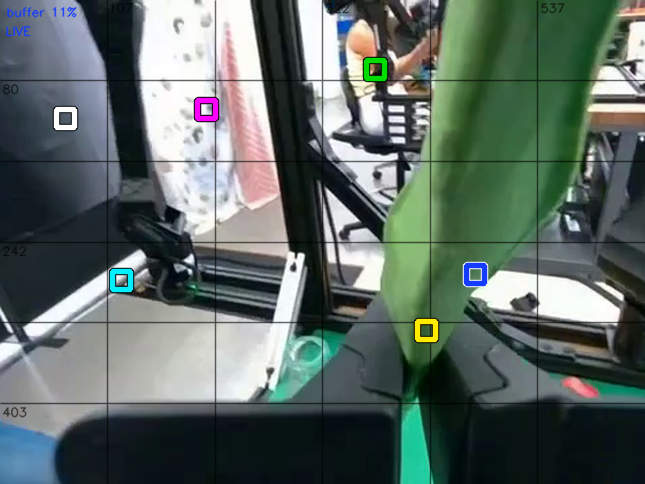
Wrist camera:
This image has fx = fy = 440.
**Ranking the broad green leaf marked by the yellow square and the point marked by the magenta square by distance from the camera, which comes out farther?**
the point marked by the magenta square

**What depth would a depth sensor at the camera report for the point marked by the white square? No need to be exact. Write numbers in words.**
seven feet

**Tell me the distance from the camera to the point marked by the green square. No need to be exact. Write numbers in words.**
six feet

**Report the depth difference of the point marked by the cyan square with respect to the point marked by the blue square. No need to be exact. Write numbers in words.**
eight feet

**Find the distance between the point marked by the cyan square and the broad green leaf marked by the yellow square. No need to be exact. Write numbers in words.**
eight feet

